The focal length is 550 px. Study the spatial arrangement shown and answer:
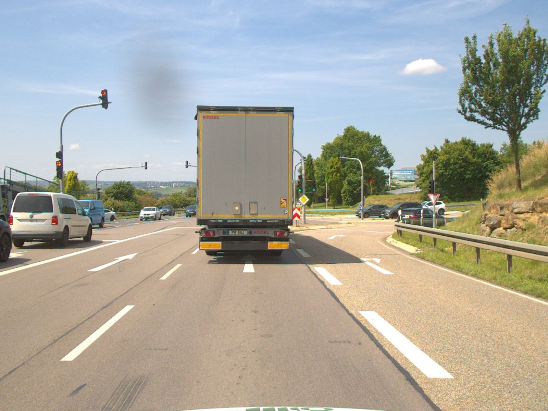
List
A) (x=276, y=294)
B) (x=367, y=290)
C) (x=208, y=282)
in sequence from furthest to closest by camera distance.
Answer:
(x=208, y=282), (x=367, y=290), (x=276, y=294)

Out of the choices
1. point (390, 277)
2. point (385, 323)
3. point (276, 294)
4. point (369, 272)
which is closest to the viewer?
point (385, 323)

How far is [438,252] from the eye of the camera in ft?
58.1

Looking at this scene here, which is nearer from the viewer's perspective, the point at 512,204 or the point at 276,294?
the point at 276,294

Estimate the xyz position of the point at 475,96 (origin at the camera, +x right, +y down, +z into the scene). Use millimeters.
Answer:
(6781, -3503, 18762)

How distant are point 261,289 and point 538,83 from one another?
14512 mm

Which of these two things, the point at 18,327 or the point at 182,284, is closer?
the point at 18,327

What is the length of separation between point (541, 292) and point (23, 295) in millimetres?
9069

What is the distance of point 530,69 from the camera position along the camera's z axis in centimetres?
1954

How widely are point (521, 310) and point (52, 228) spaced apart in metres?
15.0

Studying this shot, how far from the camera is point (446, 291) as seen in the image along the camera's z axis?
404 inches

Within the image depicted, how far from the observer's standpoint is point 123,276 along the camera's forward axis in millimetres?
11948

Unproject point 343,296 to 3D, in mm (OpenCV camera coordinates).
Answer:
(1206, 1500, 9649)

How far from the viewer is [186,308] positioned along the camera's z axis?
817 cm

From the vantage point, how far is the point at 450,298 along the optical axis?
9.55m

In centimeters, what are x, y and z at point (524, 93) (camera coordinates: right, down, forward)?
(831, -354, 1858)

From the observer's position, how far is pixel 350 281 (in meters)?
11.5

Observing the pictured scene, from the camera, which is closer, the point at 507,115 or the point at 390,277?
the point at 390,277

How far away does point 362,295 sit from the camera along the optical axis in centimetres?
959

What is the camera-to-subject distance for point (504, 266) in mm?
14513

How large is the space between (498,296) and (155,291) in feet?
20.0

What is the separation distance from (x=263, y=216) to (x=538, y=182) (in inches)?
452

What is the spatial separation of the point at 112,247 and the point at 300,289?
11.3m
